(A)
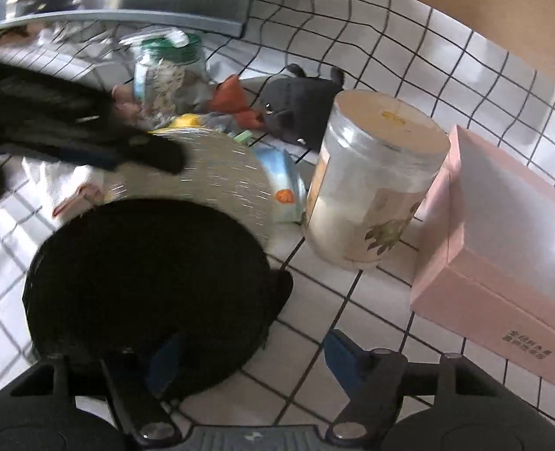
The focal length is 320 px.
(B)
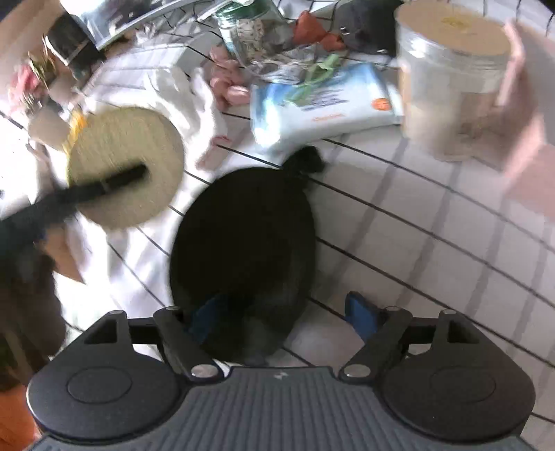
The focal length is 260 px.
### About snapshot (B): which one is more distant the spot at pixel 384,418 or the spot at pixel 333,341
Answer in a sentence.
Seen from the camera, of the spot at pixel 384,418 and the spot at pixel 333,341 the further one is the spot at pixel 333,341.

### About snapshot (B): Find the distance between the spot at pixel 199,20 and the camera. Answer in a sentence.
The depth of the spot at pixel 199,20 is 33.6 cm.

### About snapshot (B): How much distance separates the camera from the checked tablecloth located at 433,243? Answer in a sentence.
The camera is separated from the checked tablecloth located at 433,243 by 14.9 cm.

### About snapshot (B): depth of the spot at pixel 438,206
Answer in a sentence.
The distance from the camera to the spot at pixel 438,206 is 15.4 cm.

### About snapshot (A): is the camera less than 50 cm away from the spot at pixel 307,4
Yes

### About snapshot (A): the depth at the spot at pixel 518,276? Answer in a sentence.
From the lens, the spot at pixel 518,276 is about 15.0 cm away.

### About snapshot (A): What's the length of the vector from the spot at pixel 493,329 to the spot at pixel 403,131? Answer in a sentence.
Measured point to point, the spot at pixel 493,329 and the spot at pixel 403,131 are 14.3 cm apart.

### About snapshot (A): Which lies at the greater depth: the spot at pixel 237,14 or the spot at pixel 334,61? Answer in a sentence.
Of the pair the spot at pixel 237,14 and the spot at pixel 334,61, the one farther out is the spot at pixel 334,61.

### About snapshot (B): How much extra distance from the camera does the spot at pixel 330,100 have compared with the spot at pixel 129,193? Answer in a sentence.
How much farther the spot at pixel 330,100 is than the spot at pixel 129,193 from the camera: 3.3 cm.

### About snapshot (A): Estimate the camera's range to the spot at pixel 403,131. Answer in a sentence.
The spot at pixel 403,131 has a depth from the camera of 16.2 cm.

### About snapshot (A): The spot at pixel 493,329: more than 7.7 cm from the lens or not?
Yes

